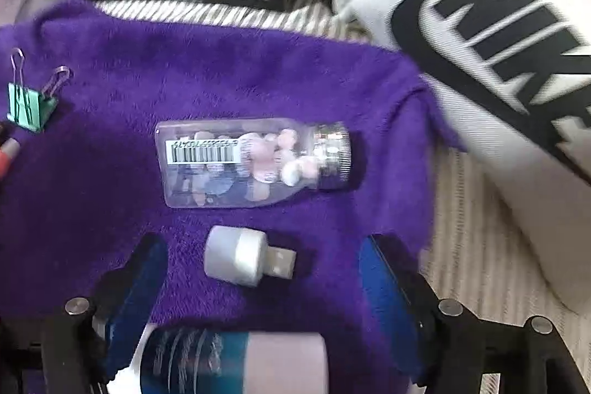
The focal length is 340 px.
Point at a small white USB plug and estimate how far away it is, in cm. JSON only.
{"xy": [246, 253], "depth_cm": 12.3}
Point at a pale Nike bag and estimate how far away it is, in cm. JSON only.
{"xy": [505, 52], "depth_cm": 10.7}
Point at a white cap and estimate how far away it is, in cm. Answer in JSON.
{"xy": [287, 379], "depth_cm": 8.7}
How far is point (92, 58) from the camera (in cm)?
20.4
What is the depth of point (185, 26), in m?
0.18
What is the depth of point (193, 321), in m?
0.13
